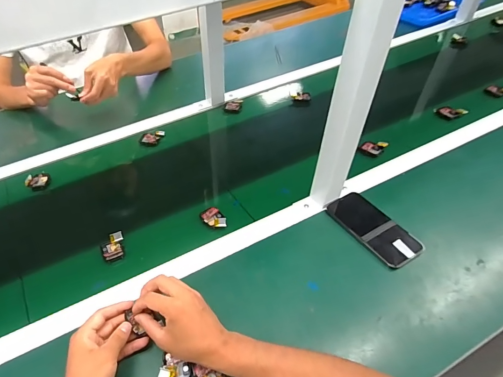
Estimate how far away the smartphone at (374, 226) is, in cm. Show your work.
Opposite edges: (337, 199), (411, 259)
Physical size parallel to the image plane ≈ 16.8 cm
Size in the image = √((411 − 337)² + (259 − 199)²) = 95 px
Focal length ≈ 330 px
Depth = focal length × physical size ÷ size in the image = 330 × 16.8 ÷ 95 = 58.4 cm
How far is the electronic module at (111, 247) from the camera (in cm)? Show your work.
Opposite edges: (112, 232), (112, 261)
Physical size parallel to the image plane ≈ 5.1 cm
Size in the image = 261 − 232 = 29 px
Depth = focal length × physical size ÷ size in the image = 330 × 5.1 ÷ 29 = 58.0 cm
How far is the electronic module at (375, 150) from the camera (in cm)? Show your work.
Opposite edges: (358, 147), (387, 147)
Physical size parallel to the image plane ≈ 6.2 cm
Size in the image = 387 − 358 = 29 px
Depth = focal length × physical size ÷ size in the image = 330 × 6.2 ÷ 29 = 70.6 cm
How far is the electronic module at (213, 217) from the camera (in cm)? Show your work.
Opposite edges: (200, 218), (226, 218)
Physical size parallel to the image plane ≈ 4.8 cm
Size in the image = 226 − 200 = 26 px
Depth = focal length × physical size ÷ size in the image = 330 × 4.8 ÷ 26 = 60.9 cm
